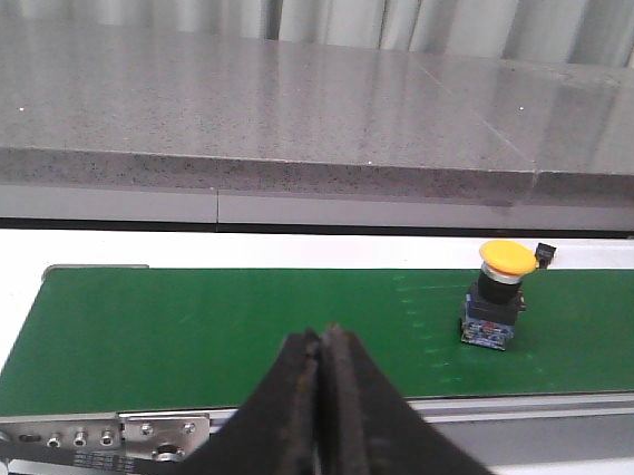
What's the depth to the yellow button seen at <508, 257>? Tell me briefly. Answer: Roughly 38.8 cm from the viewpoint.
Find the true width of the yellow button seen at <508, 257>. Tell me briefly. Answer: Around 3.7 cm, I'd say.
